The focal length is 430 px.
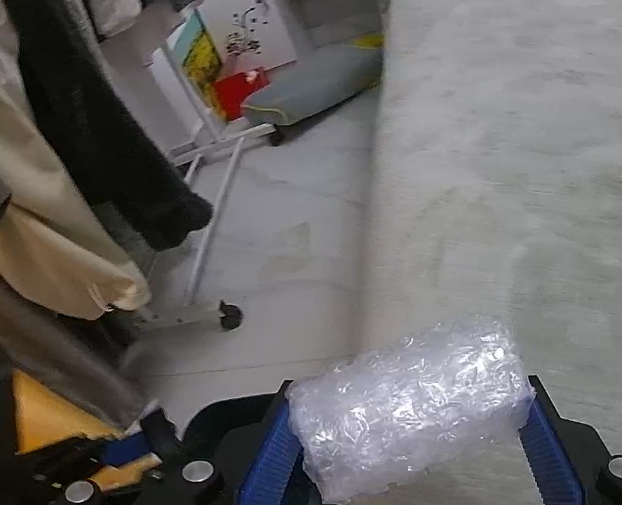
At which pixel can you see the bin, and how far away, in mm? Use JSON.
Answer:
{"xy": [207, 423], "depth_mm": 424}

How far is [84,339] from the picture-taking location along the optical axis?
76.2 centimetres

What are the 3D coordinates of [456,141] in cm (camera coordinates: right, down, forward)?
(10.4, -8.4, 29.8)

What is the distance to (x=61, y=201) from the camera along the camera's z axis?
1.638 ft

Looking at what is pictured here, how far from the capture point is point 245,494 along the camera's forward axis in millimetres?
72

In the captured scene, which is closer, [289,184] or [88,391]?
[88,391]

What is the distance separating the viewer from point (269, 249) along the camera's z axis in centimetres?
99.0

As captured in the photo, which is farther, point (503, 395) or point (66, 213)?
point (66, 213)

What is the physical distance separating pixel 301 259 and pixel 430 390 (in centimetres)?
82.8

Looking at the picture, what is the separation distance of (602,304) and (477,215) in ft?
0.311

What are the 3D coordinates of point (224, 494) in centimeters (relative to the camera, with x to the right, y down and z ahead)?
(-1.9, 4.5, 7.2)

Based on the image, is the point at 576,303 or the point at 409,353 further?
the point at 576,303

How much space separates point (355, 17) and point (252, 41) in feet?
1.522

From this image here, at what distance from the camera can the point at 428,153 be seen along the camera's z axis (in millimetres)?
306

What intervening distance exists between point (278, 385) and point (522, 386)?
2.257 feet

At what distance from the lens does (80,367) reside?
68.9 centimetres

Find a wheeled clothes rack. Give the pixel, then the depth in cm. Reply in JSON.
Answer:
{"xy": [200, 248], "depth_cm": 103.7}

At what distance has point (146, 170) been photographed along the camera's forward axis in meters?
0.562

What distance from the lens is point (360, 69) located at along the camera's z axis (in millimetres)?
1309
